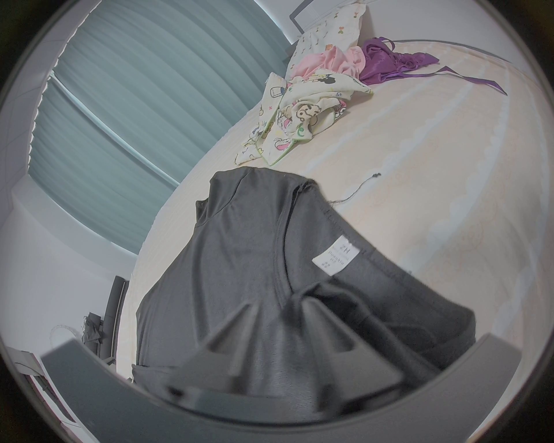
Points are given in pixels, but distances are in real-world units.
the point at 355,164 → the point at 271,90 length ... 0.251 metres
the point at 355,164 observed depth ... 0.145 metres
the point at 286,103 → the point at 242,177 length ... 0.148 metres
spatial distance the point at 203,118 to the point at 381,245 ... 1.600 metres
